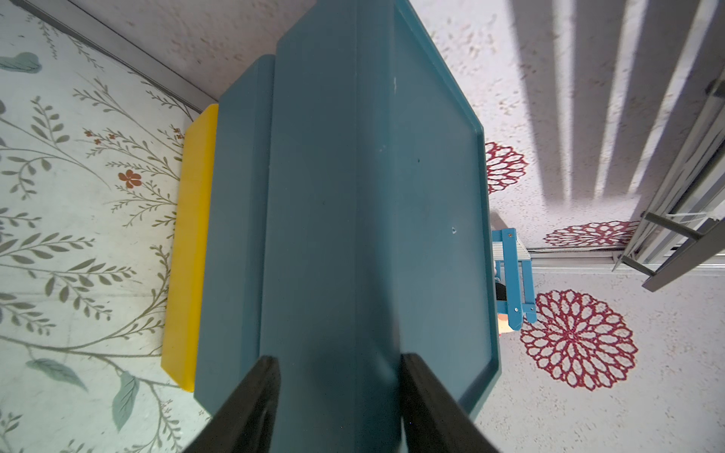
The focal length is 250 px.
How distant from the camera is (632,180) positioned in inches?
14.38

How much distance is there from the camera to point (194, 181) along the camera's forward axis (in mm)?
193

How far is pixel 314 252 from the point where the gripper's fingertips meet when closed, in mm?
42

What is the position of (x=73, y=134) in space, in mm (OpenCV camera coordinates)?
(-200, -62, 186)

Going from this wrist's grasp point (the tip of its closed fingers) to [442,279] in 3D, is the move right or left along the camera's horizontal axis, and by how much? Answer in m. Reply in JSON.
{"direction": "right", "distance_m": 0.054}

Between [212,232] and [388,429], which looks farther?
[212,232]

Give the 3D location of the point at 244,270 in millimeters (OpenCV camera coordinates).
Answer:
(-54, 23, 135)

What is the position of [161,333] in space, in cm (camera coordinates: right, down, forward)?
(-15.6, 8.7, 21.5)

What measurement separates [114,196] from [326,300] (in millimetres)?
212

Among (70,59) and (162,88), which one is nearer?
(70,59)

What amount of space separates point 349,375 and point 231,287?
9.1 centimetres

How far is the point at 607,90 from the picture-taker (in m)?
0.245

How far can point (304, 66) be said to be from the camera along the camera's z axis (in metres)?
0.124

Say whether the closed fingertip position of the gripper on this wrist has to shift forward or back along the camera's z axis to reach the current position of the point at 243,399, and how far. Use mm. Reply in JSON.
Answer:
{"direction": "back", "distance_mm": 25}

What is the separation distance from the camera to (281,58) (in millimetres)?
137

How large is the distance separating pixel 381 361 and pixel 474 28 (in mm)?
252

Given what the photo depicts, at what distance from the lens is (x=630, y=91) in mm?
243

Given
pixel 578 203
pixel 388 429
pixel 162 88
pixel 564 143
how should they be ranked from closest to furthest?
1. pixel 388 429
2. pixel 162 88
3. pixel 564 143
4. pixel 578 203

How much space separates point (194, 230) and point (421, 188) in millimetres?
155

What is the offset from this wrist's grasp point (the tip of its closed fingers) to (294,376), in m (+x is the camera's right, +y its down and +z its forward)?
(-0.019, 0.003, 0.000)

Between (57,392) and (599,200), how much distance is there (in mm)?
693

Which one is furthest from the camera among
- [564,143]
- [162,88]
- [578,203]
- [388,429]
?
[578,203]

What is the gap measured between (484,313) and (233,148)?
0.692ft

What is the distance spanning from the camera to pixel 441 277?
141 millimetres

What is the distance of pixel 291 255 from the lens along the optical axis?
0.110 metres

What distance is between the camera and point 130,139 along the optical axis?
8.34 inches

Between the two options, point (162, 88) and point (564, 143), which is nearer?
point (162, 88)
